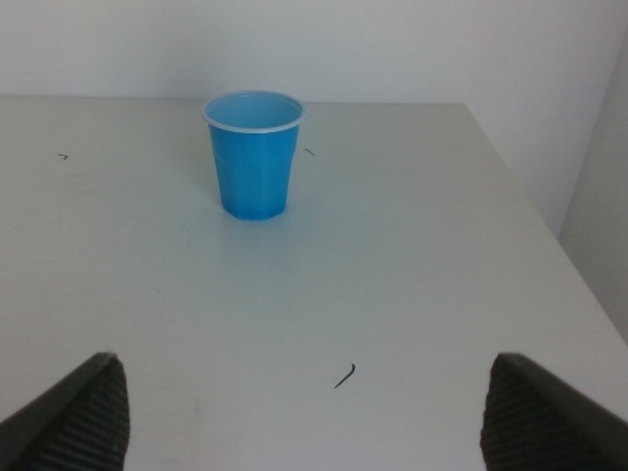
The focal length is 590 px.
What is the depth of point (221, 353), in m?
0.33
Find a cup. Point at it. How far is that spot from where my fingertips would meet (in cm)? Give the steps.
Where the fingertips would meet: at (311, 391), depth ~ 11.9 cm
Cup: at (254, 118), depth ~ 44.0 cm
Ahead = object depth - fingertip depth = 44.0 - 11.9 = 32.1 cm
Right of the fingertips ~ -2.5 cm
Down from the fingertips ~ -11.8 cm
Total distance = sqrt(ahead**2 + right**2 + down**2) = sqrt(32.1**2 + (-2.5)**2 + (-11.8)**2) = 34.3 cm
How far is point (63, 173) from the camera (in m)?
0.49
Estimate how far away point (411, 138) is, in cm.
57.5
